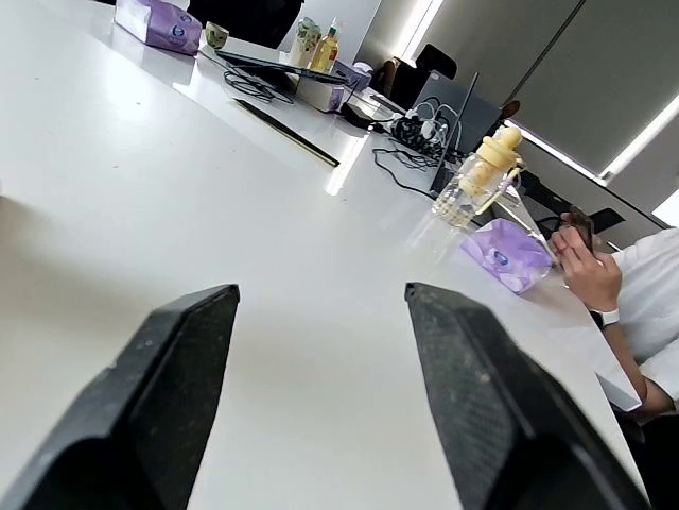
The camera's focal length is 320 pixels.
distance to the spot at x=359, y=131 minus distance to the spot at x=69, y=197 - 0.602 m.
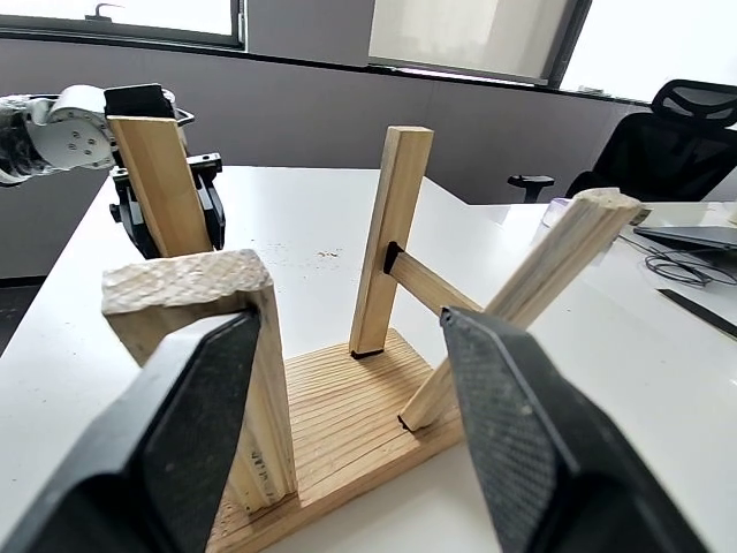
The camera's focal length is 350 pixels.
distance to the spot at x=53, y=111 minus distance to the spot at x=469, y=419 - 0.211 m.
